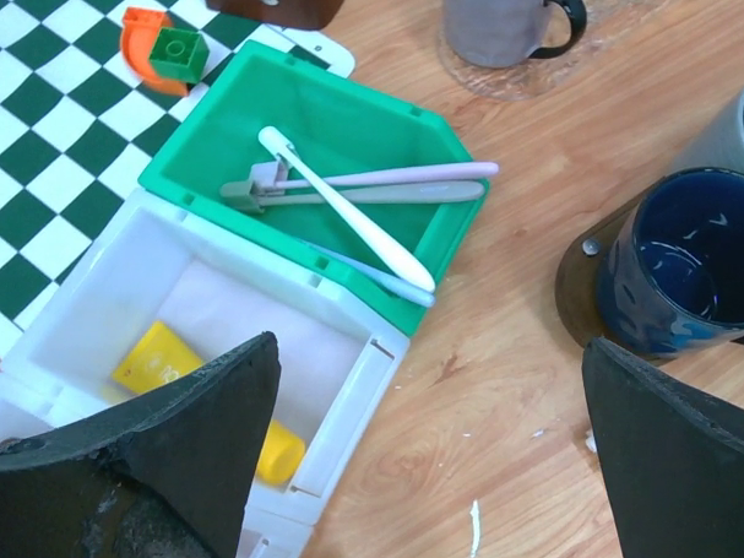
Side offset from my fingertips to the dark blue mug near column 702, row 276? right by 17.1 cm
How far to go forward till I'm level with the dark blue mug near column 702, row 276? 13.6 cm
